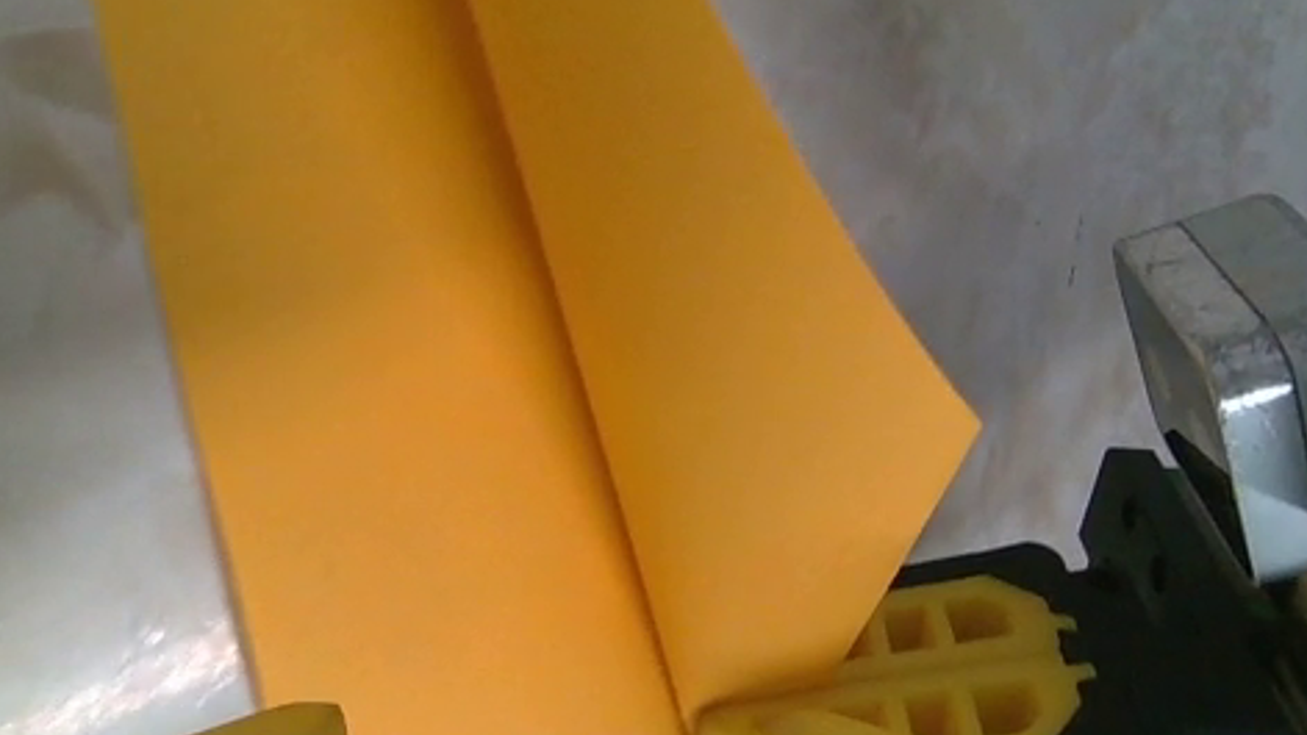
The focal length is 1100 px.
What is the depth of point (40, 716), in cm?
11.6
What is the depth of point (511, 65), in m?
0.133
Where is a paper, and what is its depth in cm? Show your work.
Pixel: (334, 51)
Edge pixels: (195, 437), (847, 243)
Size in pixels = sqrt((847 - 195)^2 + (437 - 243)^2) = 680 px
Physical size ≈ 7.9 cm
Distance from the camera = focal length * physical size / size in pixels = 1100 * 7.9 / 680 = 12.8 cm
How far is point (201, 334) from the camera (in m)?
0.123
